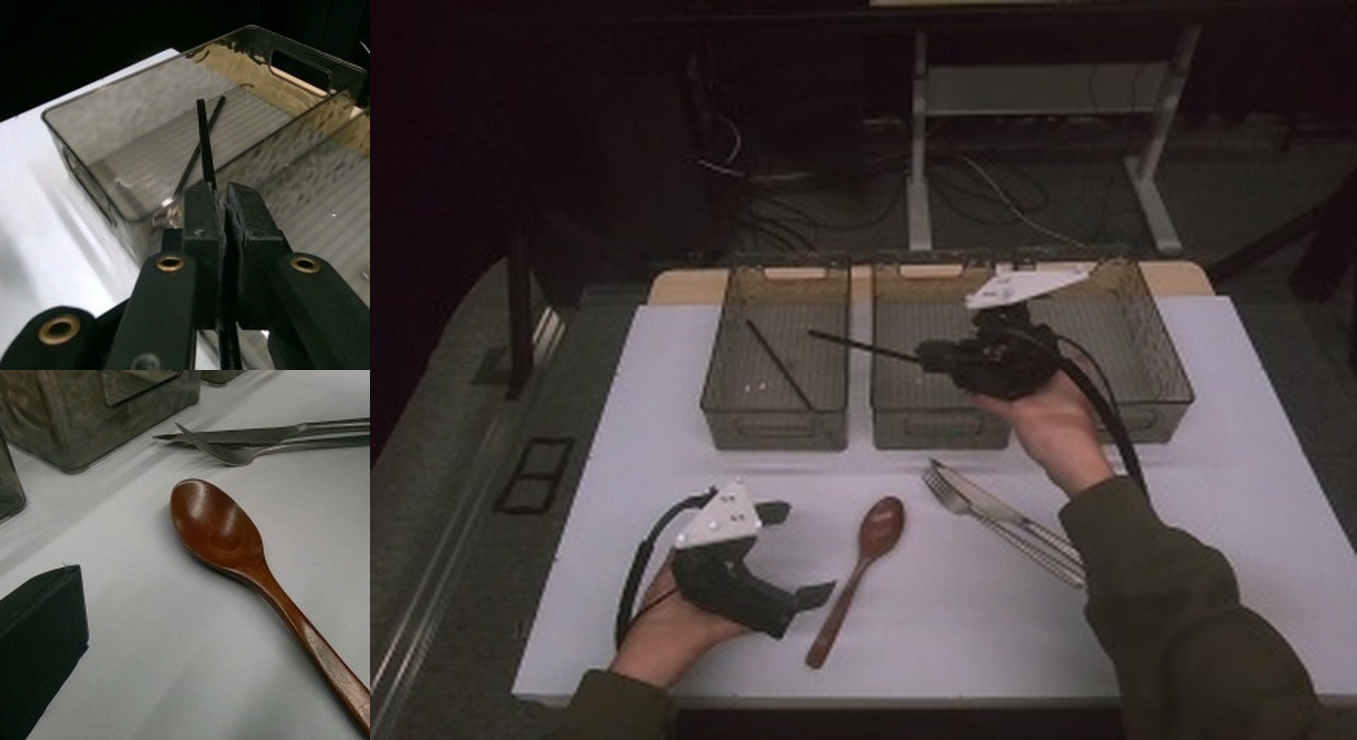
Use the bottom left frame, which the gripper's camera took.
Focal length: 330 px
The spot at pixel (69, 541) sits 7.3 in from the camera.
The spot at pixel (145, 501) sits 8.2 in from the camera.
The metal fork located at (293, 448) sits 9.8 in from the camera.
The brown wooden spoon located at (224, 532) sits 6.9 in from the camera.
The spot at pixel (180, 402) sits 10.9 in from the camera.
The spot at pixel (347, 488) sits 8.8 in from the camera.
